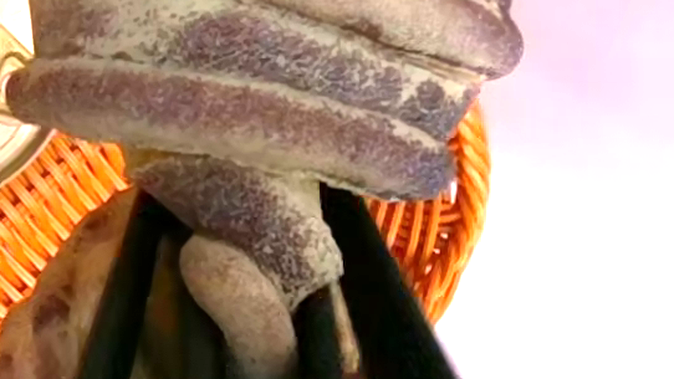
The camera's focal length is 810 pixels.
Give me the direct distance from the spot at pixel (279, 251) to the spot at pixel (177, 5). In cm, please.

2.8 centimetres.

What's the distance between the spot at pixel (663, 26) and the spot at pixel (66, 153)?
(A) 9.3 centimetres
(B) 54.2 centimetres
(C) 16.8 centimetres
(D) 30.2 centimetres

C

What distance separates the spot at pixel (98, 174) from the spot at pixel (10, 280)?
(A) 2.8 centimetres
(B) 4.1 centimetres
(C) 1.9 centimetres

B

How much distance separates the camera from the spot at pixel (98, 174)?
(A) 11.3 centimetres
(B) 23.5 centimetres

B

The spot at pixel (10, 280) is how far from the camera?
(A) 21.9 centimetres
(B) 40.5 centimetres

A

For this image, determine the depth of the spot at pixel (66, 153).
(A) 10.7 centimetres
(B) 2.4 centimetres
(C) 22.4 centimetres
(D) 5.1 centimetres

C

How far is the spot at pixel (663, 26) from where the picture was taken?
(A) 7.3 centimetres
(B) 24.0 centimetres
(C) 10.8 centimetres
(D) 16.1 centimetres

B

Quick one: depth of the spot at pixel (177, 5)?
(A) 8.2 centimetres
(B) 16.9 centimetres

A

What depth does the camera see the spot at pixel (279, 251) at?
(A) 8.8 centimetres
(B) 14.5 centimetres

A

